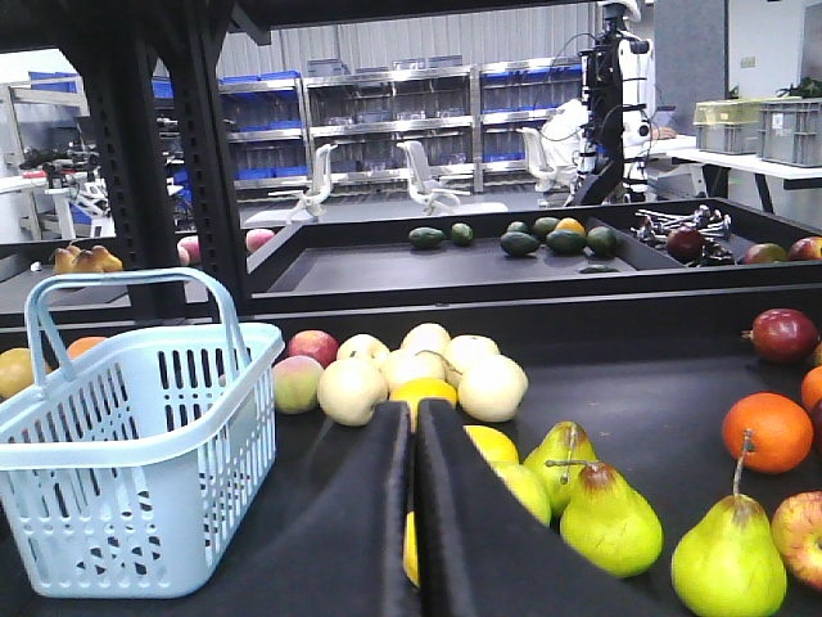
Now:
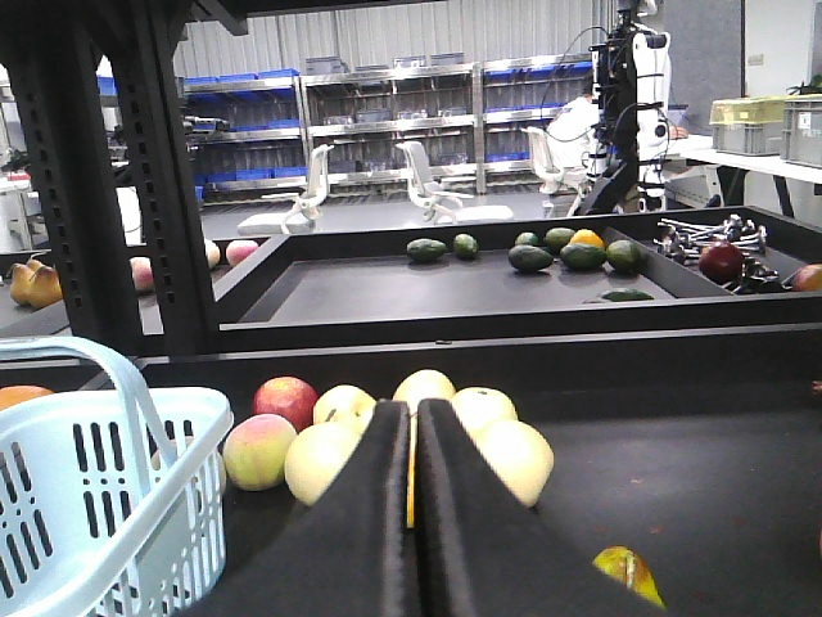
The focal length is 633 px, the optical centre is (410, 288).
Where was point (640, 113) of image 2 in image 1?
[625, 114]
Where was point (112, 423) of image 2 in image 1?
[189, 350]
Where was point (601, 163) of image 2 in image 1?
[590, 161]
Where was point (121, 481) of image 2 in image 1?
[194, 396]
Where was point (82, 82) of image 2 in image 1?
[141, 87]
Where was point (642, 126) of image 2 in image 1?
[627, 126]
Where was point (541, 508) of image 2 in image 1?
[516, 420]
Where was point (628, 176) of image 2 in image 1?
[614, 173]
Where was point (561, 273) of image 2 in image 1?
[547, 256]
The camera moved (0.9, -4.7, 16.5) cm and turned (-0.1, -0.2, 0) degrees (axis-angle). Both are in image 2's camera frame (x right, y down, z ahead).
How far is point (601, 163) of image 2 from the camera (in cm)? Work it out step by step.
In image 1: (590, 161)
Lens distortion: small
With the camera's turn undone = (590, 161) rotated by (0.1, 0.2, 0) degrees = (592, 160)
Disparity in x = 592 − 601 = -9 px, too small to triangulate
Depth by eye ≈ 260.9 cm
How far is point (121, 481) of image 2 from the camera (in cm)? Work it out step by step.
In image 1: (194, 396)
Lens distortion: small
With the camera's turn undone = (194, 396) rotated by (0.1, 0.2, 0) degrees = (197, 395)
Disparity in y = 395 − 481 = -86 px
Pixels from centre = 395 − 288 = 107 px
Depth = (focal length × move down − pixels from centre × move ahead) / disparity = (633 × (-4.7) − 107 × 16.5) / (-86) = (-2975.1 − 1765.5) / (-86) = -4740.6 / (-86) = 55.1 cm
